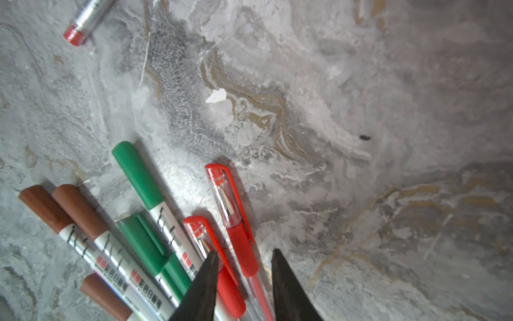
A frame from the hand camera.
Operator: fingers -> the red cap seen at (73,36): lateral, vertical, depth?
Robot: Roughly 106 mm left, 101 mm up and 64 mm forward.
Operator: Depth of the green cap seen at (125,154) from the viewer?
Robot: 110 mm from the camera.
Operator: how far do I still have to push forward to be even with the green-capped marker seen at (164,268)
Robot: 12 mm in the pointing direction.
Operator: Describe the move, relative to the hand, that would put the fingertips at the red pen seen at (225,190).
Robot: Approximately 13 mm left, 25 mm up and 24 mm forward.
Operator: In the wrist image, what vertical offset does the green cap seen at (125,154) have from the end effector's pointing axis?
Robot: Should be 41 mm up.
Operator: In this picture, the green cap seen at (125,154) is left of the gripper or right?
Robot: I'm going with left.
